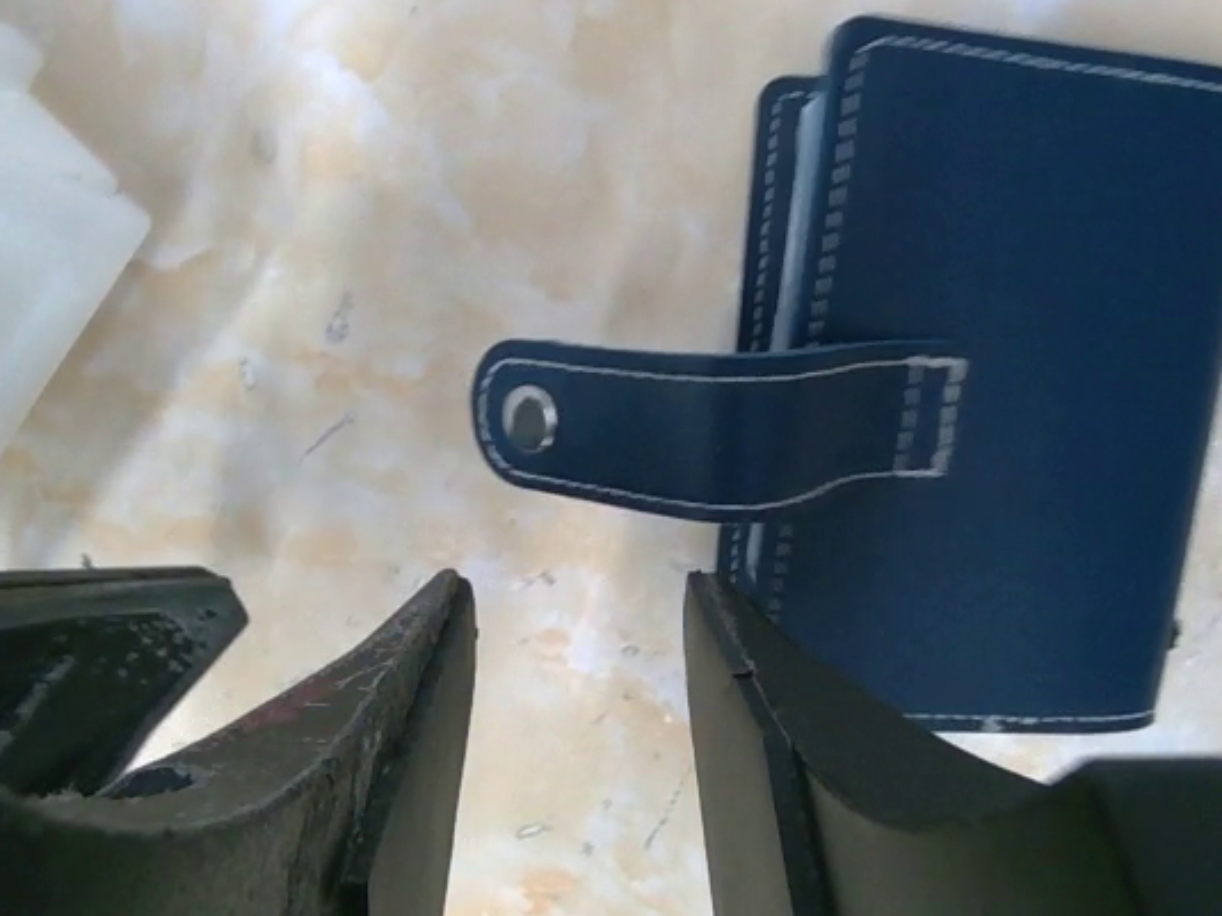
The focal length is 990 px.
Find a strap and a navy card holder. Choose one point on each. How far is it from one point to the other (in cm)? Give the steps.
Strap: pixel (679, 435), depth ≈ 13.5 cm
Navy card holder: pixel (935, 446), depth ≈ 15.1 cm
Gap in the image plane ≈ 4.0 cm
Depth gap = 15.1 − 13.5 = 1.6 cm
Straight-line distance = √(gap in the image plane² + depth gap²) = √(4.0² + 1.6²) = 4.3 cm
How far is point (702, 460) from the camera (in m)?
0.135
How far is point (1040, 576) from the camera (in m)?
0.157
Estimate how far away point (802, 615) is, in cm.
15.7
